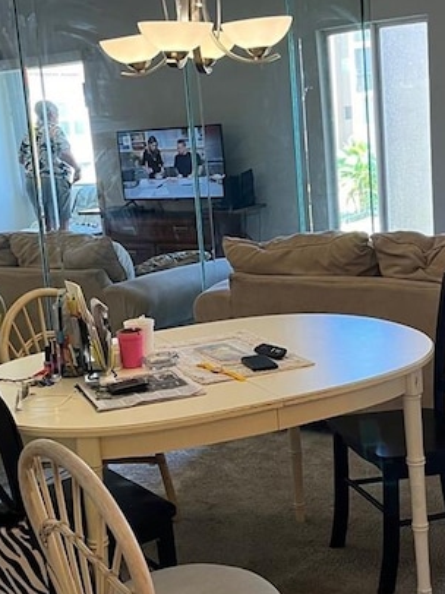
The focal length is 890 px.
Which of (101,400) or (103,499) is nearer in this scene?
(103,499)

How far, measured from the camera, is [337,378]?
7.19 feet

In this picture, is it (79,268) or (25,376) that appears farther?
(79,268)

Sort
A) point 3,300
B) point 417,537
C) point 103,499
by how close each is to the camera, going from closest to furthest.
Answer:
point 103,499 < point 417,537 < point 3,300

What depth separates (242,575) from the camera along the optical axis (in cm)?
184

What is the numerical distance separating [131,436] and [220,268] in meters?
3.44

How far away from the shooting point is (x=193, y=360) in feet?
8.07

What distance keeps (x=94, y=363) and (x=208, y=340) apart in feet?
1.39

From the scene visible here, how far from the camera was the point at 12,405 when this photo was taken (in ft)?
7.15

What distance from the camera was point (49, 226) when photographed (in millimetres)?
4091

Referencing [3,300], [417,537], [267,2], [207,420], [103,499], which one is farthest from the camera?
[267,2]

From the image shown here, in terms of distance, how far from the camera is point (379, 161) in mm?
6873

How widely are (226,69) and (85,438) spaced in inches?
161

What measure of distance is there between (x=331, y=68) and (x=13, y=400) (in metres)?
4.96

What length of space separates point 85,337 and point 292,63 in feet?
13.4

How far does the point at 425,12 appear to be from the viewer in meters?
6.35

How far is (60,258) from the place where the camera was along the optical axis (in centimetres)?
419

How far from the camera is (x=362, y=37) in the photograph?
21.9 feet

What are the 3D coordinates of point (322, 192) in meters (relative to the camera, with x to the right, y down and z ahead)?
(0.73, -0.77, 6.47)

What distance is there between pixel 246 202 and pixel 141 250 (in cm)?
128

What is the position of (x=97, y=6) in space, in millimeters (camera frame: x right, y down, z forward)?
(-637, -1481, 4489)

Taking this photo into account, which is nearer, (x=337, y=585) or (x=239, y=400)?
(x=239, y=400)

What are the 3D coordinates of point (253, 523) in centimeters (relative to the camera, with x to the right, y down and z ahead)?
(11, 76, 299)
